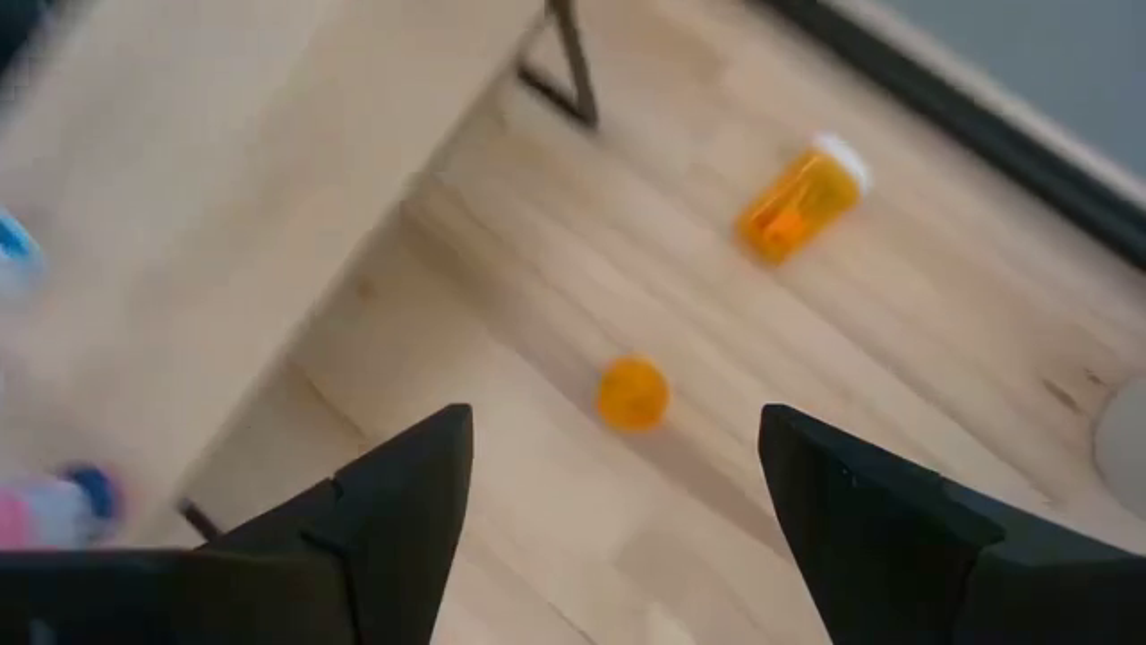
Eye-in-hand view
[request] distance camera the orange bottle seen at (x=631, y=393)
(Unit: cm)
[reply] I'd say 31.3 cm.
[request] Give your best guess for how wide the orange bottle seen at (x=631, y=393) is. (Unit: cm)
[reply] roughly 3.9 cm
